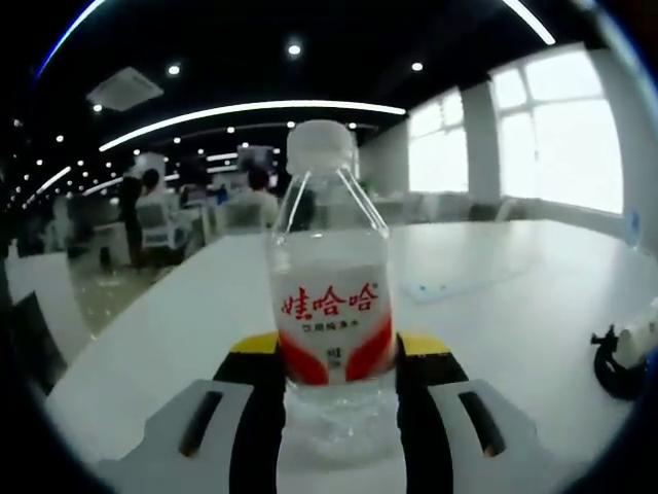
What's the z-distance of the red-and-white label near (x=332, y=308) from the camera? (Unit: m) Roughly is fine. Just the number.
0.07
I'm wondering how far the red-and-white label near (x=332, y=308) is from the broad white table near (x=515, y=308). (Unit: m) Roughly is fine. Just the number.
0.29
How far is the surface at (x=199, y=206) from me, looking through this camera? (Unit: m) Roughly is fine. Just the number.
2.77
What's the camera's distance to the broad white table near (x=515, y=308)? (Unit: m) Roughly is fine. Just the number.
0.21
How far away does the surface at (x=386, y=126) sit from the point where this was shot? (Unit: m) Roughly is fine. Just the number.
4.89
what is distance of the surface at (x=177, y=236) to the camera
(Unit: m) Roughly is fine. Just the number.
2.04
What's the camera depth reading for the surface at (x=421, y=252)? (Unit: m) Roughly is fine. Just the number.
0.51
